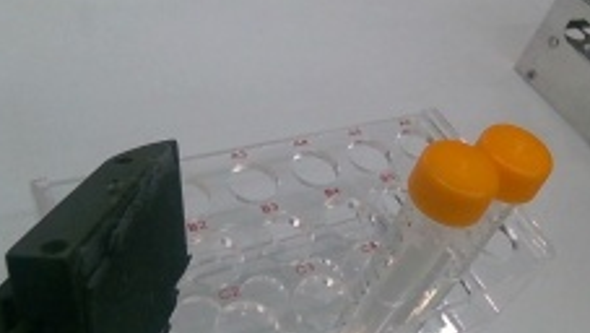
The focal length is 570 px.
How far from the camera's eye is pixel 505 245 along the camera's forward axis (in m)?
0.19

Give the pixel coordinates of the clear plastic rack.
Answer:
(305, 245)

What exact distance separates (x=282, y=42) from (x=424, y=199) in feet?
0.83

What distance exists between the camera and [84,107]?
290 mm

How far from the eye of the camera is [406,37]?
0.41 m

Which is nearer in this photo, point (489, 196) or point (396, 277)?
point (489, 196)

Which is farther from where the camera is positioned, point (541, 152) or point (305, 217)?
point (305, 217)

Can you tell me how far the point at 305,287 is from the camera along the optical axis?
16.5 cm

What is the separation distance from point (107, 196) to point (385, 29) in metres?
0.36

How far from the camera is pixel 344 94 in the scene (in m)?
0.35

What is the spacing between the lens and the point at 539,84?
1.309 feet

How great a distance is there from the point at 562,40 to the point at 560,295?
0.19 meters

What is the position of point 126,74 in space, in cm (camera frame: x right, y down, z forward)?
(-9.1, -5.0, 31.4)

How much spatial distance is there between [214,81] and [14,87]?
10.1cm

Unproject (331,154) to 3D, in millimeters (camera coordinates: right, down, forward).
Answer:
(14, -4, 205)

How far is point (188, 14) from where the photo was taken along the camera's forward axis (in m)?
0.37

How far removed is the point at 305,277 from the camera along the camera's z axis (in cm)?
16.7

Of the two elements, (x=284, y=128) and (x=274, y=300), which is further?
(x=284, y=128)
